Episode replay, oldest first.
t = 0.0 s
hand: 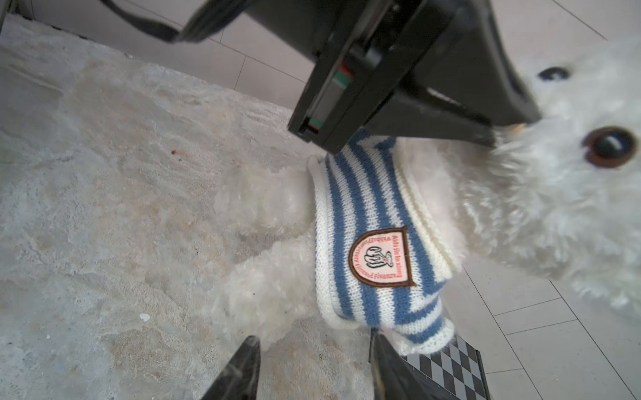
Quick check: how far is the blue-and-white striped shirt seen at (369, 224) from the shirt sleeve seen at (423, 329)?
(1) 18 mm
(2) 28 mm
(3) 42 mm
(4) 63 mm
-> 4
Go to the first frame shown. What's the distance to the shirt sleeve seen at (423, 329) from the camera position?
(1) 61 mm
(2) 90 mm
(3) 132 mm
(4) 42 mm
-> 3
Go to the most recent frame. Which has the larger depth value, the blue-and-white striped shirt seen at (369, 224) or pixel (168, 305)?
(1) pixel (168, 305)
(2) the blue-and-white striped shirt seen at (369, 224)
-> 1
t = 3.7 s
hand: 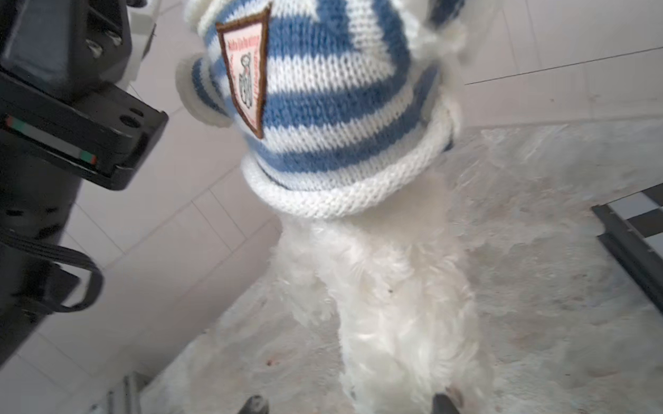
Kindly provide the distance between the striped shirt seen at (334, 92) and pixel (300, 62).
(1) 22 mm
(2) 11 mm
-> 2
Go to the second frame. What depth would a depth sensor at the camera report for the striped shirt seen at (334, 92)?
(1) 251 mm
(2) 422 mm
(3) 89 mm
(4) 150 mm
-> 3
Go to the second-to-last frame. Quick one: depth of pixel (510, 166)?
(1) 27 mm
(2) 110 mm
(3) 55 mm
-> 2
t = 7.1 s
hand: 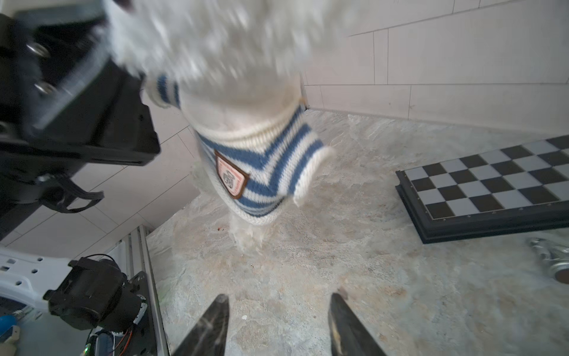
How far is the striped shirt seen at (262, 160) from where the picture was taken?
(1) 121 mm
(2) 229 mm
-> 1
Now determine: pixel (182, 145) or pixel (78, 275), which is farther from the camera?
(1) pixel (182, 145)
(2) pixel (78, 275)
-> 1
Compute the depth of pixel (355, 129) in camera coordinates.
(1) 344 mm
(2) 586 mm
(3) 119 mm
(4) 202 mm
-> 2
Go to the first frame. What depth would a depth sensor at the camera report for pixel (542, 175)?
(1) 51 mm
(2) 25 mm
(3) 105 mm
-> 3
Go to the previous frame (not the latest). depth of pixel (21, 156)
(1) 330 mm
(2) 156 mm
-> 2
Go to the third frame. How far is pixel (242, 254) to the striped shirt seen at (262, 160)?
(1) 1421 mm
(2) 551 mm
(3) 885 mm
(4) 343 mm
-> 4
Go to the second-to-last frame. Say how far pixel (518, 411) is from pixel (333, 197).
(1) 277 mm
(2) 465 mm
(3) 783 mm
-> 1
